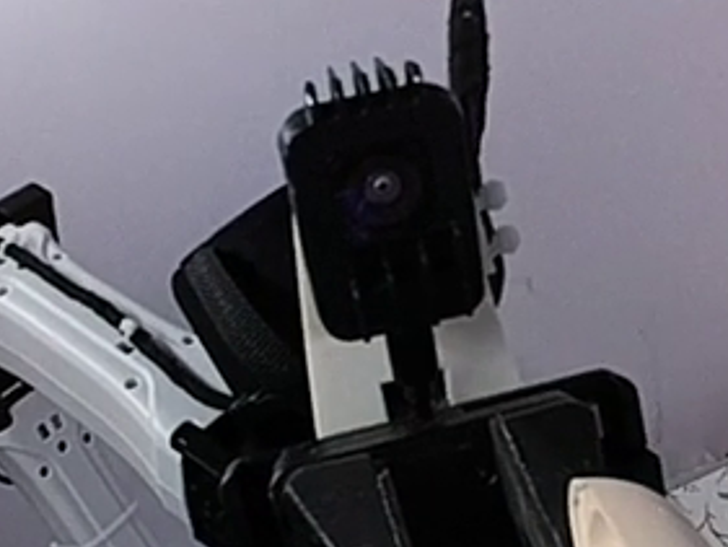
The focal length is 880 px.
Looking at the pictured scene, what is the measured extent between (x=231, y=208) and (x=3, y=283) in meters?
0.310

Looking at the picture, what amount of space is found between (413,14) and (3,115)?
12.99 inches

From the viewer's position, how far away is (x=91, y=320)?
1.254ft

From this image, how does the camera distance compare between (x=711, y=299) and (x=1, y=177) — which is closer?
(x=1, y=177)

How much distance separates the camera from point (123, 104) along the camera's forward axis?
666mm

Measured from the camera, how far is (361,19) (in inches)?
26.39

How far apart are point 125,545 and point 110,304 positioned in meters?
0.184

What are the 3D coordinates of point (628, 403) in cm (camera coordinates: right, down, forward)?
(6.2, 3.1, 20.1)

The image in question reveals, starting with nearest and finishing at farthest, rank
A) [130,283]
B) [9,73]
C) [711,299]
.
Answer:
1. [9,73]
2. [130,283]
3. [711,299]

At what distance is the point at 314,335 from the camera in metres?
0.210

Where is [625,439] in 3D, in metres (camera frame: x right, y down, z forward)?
(0.061, 0.039, 0.200)

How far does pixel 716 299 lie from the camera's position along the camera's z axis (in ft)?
2.518

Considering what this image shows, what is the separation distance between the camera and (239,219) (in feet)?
0.868

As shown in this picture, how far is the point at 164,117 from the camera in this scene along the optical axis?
67.3 cm

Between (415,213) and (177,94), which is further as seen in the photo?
(177,94)

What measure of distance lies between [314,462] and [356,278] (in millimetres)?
40

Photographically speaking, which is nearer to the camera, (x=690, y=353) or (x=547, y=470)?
(x=547, y=470)

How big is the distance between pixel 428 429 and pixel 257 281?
9.5 centimetres

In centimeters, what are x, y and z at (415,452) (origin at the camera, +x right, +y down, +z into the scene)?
(1.1, 3.8, 18.4)

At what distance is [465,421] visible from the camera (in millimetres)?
185

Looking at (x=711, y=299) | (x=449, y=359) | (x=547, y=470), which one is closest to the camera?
(x=547, y=470)

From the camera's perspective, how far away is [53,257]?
418 millimetres

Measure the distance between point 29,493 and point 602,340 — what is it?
503 mm
